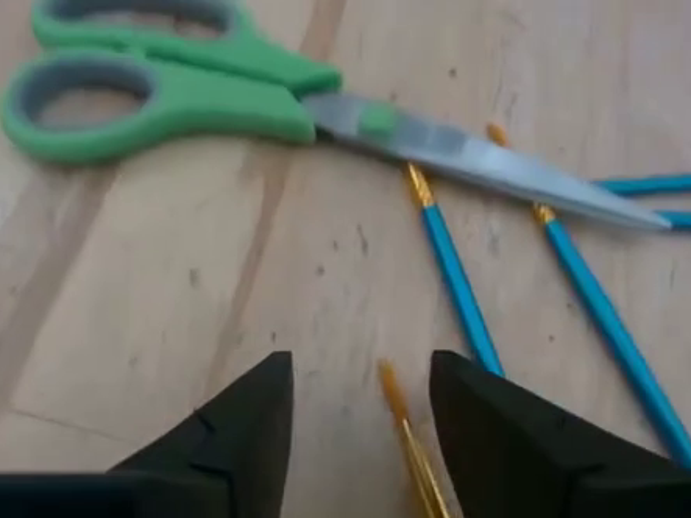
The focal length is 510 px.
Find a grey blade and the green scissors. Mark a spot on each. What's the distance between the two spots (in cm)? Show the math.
Grey blade: pixel (421, 141), depth ≈ 14.3 cm
Green scissors: pixel (226, 85), depth ≈ 14.7 cm
Gap in the image plane ≈ 5.9 cm
Depth gap = 14.7 - 14.3 = 0.4 cm
Distance = sqrt(gap in the image plane^2 + depth gap^2) = sqrt(5.9^2 + 0.4^2) = 5.9 cm
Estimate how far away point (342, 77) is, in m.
0.160
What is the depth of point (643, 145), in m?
0.150
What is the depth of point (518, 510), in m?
0.070
